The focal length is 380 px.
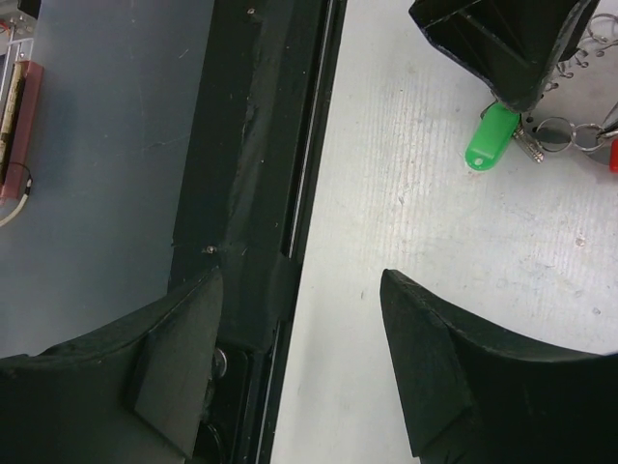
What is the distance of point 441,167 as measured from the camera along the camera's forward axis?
0.927 ft

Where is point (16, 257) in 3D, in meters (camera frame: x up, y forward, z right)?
(-0.039, 0.539, -0.416)

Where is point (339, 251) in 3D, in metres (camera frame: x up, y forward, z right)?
(-0.017, 0.313, 0.027)

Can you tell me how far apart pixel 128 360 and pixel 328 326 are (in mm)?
249

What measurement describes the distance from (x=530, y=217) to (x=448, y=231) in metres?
0.053

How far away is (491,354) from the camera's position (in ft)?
0.217

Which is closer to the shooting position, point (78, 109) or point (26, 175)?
point (78, 109)

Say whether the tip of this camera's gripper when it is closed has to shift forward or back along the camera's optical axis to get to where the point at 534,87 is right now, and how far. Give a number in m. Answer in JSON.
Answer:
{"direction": "forward", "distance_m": 0.034}

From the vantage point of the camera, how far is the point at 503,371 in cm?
6.0

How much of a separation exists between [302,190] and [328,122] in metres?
0.064

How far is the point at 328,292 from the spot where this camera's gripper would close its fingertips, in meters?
0.168

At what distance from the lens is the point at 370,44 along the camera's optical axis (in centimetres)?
32.1

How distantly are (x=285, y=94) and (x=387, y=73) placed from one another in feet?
0.319

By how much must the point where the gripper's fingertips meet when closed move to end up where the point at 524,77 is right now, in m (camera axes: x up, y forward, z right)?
(0.092, 0.031, 0.108)

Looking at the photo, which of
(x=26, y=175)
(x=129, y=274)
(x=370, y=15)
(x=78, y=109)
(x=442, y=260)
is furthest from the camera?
(x=26, y=175)

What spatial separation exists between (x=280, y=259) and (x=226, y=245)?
61 millimetres

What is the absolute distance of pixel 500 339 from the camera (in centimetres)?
7.8

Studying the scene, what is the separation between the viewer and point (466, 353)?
0.238 ft

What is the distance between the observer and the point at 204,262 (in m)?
0.377

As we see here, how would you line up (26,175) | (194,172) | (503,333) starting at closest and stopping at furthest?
(503,333) → (194,172) → (26,175)

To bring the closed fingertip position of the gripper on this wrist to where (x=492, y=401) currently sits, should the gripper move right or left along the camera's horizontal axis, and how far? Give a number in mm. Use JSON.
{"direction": "right", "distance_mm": 34}

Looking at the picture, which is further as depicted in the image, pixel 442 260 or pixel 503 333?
pixel 442 260

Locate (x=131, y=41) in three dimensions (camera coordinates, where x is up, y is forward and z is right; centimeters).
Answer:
(23.6, 47.0, -21.9)

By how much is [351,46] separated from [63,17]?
1.562 feet

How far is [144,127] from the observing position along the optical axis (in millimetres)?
441

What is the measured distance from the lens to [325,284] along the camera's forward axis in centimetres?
31.5

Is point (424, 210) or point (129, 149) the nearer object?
point (424, 210)
